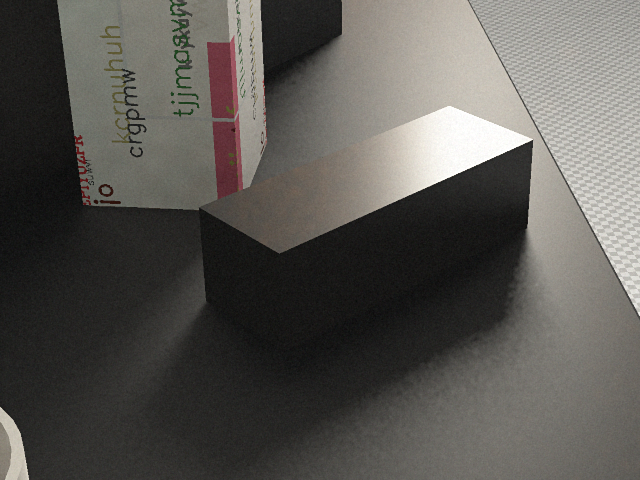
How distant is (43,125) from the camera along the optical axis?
0.62 m

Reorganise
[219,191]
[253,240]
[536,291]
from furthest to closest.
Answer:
[219,191], [536,291], [253,240]

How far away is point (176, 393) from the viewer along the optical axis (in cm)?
47.1

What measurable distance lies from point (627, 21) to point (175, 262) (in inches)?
99.22

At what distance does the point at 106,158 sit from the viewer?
0.58 m

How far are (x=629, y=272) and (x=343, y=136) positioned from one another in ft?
4.56

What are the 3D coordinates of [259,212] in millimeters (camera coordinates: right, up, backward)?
(-23, 11, -499)

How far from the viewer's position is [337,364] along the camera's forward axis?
1.589ft

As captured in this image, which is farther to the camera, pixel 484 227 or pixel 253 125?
pixel 253 125

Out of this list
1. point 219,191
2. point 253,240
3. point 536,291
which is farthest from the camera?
point 219,191

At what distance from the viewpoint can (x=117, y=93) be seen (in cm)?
56.8

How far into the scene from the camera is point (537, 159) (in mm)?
631

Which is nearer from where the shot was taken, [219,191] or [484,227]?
[484,227]

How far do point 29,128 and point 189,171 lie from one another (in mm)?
86

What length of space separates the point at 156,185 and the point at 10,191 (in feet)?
0.25

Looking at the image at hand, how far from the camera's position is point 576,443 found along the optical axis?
0.44m

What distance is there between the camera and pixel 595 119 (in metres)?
2.45

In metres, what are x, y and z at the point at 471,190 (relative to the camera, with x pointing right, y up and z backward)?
(0.063, 0.020, -0.535)

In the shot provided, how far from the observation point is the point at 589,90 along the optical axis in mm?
2572

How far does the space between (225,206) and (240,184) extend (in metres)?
0.08

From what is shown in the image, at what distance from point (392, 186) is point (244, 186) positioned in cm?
10.4

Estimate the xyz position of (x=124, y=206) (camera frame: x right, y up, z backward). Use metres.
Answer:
(-0.090, 0.015, -0.596)
